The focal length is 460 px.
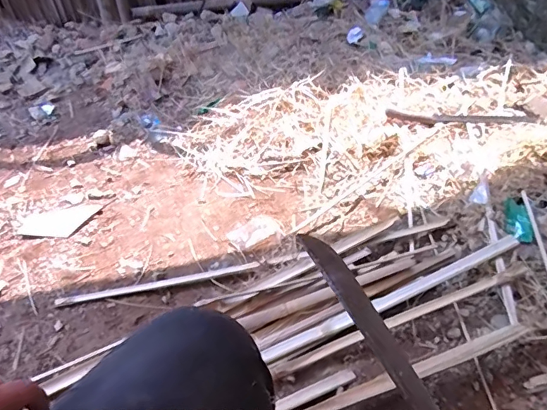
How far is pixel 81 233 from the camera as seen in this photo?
1137 millimetres

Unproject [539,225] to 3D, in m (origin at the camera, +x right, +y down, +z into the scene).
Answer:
(0.576, 0.043, 0.998)

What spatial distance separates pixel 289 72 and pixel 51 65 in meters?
0.947

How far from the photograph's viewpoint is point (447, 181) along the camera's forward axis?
1152 mm

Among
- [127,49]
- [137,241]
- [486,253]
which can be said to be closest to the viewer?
[486,253]

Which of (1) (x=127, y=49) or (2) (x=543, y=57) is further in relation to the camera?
(1) (x=127, y=49)

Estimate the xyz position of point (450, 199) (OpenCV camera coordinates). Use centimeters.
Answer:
(42.9, -1.5, 111.8)

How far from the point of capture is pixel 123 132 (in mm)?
1466

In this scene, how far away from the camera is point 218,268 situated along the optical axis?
1.039 metres

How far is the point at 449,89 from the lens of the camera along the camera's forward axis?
141.3 cm

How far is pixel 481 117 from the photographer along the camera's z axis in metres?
1.272

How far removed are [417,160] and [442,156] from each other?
63 millimetres

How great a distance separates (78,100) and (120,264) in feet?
2.719

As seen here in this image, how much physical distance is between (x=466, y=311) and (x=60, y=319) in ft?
2.727

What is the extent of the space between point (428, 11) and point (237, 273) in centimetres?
143.1

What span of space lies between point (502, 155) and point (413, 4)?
102.6cm

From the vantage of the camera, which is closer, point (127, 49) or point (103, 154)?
point (103, 154)

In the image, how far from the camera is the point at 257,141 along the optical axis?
132.4 centimetres

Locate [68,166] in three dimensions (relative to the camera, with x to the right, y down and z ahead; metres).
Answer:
(-0.600, -0.113, 1.353)

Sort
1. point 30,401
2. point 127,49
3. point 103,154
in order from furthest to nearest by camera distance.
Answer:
point 127,49, point 103,154, point 30,401

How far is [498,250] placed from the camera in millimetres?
961

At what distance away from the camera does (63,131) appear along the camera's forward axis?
1.508 metres

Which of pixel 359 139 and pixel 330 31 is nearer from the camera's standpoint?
pixel 359 139
